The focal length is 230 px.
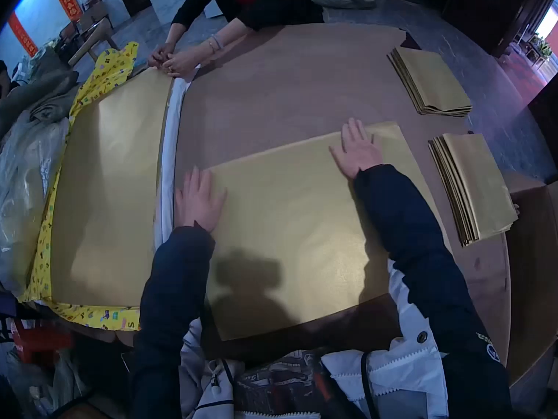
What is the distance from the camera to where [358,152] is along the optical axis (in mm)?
415

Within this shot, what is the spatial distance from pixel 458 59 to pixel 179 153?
246.3 cm

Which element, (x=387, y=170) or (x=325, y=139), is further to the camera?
(x=325, y=139)

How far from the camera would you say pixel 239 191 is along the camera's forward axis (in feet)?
1.450

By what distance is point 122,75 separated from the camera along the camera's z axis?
588 millimetres

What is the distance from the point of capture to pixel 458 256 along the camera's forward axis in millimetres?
369

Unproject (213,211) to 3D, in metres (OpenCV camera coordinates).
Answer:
(-0.125, 0.004, 0.420)

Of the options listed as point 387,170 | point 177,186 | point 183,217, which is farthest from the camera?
point 177,186

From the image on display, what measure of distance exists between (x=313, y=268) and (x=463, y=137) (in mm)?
481

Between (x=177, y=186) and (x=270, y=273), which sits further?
(x=177, y=186)

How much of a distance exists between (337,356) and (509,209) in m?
0.526

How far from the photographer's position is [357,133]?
0.443 metres

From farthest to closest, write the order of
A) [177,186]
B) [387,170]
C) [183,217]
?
[177,186]
[183,217]
[387,170]

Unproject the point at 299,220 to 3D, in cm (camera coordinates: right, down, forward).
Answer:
(3.8, 2.0, 42.2)

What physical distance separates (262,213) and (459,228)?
422 mm

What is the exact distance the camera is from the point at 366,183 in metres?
0.386

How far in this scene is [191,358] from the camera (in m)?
0.248

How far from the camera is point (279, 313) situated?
37.2cm

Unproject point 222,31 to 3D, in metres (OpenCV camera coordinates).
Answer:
(-0.163, -0.467, 0.448)

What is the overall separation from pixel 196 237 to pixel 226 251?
0.204 feet

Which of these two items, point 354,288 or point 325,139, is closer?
point 354,288

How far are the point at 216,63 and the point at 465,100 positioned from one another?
74.7 centimetres

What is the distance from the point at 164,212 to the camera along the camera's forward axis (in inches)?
16.23
